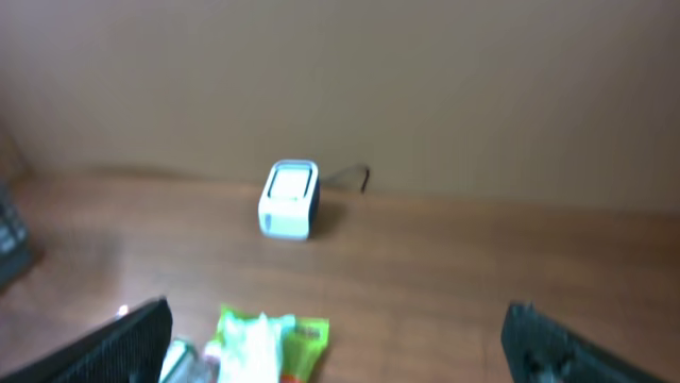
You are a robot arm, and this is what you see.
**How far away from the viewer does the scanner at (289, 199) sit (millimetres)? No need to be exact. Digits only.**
584

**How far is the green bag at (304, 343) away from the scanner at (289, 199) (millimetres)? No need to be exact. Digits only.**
249

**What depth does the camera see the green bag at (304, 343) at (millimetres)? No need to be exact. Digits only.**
401

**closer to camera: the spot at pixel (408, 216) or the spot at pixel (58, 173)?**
spot at pixel (408, 216)

